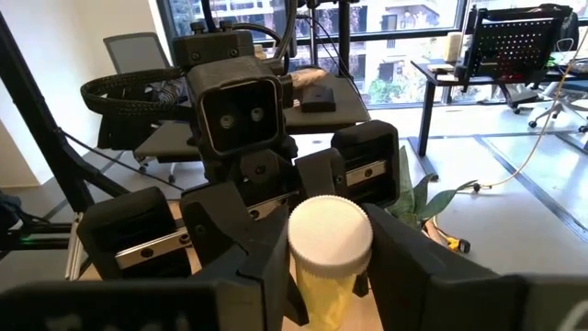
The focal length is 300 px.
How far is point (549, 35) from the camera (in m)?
1.79
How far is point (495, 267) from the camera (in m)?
1.58
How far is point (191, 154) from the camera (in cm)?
97.2
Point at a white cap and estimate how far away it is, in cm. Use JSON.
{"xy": [329, 226], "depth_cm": 9.1}
